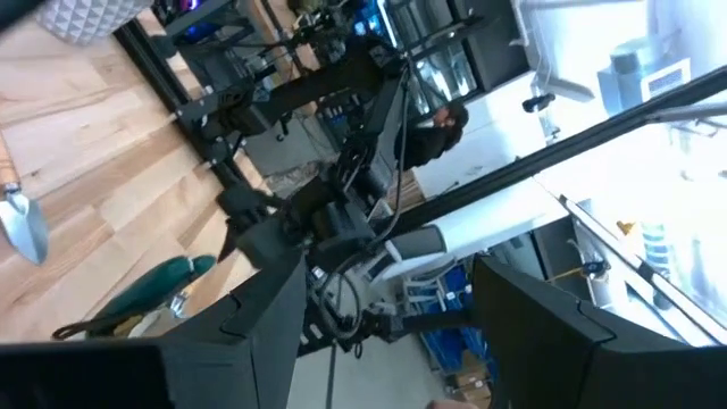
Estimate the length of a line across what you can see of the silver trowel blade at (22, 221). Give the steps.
Real size ≈ 7.4 cm
Endpoints: (12, 194), (39, 262)
Apparent size = √((39 - 12)² + (262 - 194)²) = 73 px
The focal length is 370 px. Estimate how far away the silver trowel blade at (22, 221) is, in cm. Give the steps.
Distance = focal length · real size / apparent size = 370 · 7.4 / 73 = 37.5 cm
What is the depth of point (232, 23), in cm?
259.5
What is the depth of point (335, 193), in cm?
45.2
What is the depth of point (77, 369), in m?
0.034
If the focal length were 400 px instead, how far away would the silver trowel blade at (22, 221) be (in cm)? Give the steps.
Distance = focal length · real size / apparent size = 400 · 7.4 / 73 = 40.5 cm
